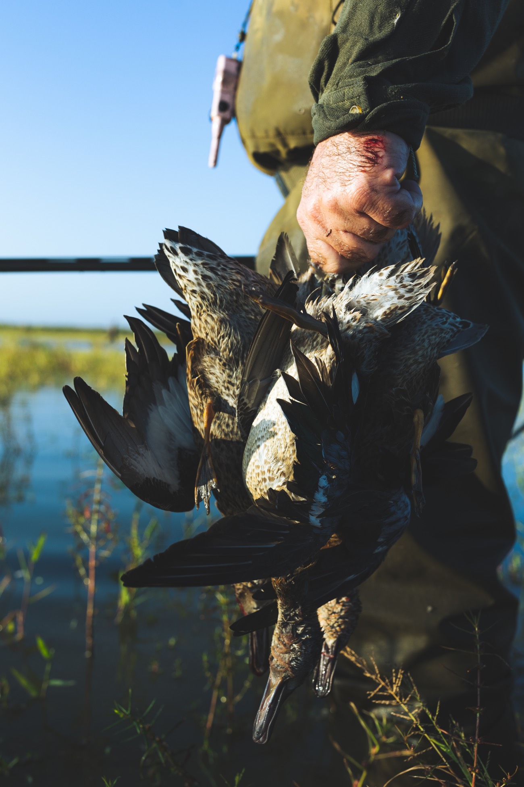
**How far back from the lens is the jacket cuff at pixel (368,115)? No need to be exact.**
approx. 0.65m

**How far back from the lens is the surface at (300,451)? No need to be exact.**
approx. 0.57m

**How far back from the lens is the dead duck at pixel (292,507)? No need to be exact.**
approx. 0.57m

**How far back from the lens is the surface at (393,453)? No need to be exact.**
approx. 0.65m

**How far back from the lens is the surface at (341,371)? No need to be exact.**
approx. 0.58m

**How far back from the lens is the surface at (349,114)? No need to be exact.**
approx. 0.66m

